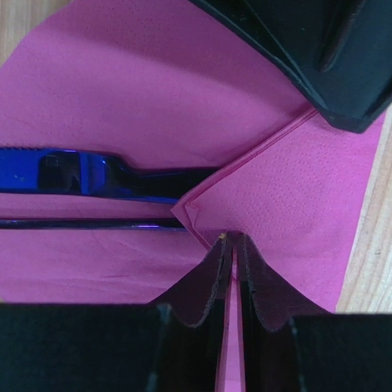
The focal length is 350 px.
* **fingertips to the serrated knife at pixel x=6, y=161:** 99 mm
